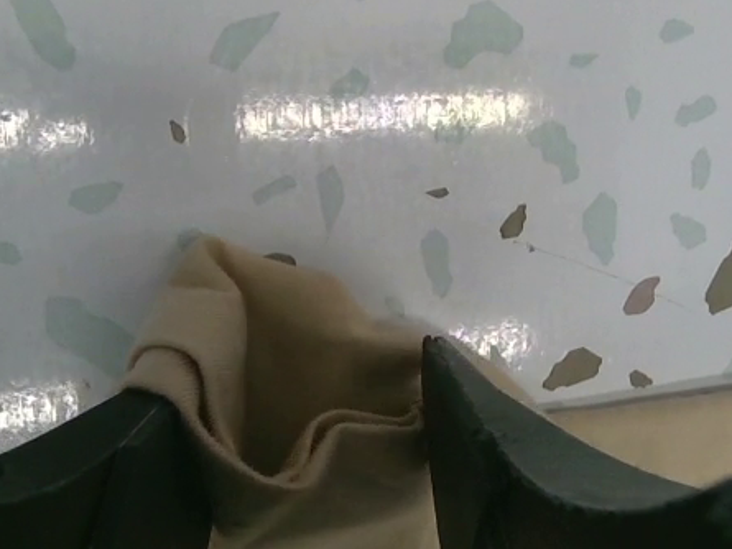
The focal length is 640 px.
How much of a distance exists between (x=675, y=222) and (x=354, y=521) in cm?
12.2

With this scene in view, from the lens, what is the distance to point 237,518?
5.05 inches

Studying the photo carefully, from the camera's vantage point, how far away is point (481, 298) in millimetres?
171

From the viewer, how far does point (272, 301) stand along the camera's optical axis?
5.71 inches

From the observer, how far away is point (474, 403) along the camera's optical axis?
0.100 meters

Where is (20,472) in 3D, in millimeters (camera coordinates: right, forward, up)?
(-38, 72, -22)

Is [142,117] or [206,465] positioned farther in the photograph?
[142,117]

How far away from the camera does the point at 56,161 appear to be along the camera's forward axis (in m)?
0.136

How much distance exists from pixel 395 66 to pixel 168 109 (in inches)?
2.13

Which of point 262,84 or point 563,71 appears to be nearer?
point 262,84

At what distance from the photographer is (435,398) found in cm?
12.0

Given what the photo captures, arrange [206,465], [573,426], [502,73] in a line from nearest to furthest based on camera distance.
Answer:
[206,465] < [502,73] < [573,426]

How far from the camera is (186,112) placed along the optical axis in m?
0.141

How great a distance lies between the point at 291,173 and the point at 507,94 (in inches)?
2.32

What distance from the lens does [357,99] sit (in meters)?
0.151

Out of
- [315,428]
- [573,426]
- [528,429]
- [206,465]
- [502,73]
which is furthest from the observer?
[573,426]

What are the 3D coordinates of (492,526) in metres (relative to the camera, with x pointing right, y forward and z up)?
(0.014, 0.074, -0.029)

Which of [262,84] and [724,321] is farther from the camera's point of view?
[724,321]

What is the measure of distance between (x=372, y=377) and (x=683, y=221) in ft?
0.342

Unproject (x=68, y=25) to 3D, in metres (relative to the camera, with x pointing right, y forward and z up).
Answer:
(-0.063, 0.131, 0.052)

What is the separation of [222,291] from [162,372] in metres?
0.031

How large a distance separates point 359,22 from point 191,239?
0.064 metres

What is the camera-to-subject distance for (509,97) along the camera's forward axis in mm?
162
